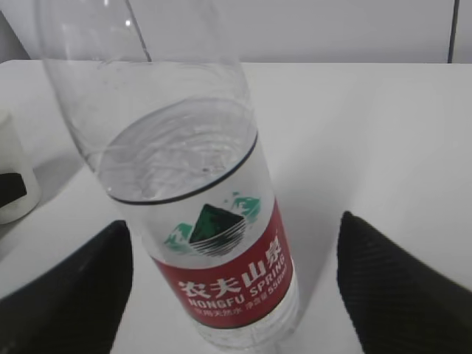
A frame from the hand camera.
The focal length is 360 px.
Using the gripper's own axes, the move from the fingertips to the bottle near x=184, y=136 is 15 millimetres to the left, 34 millimetres up and 7 millimetres forward.
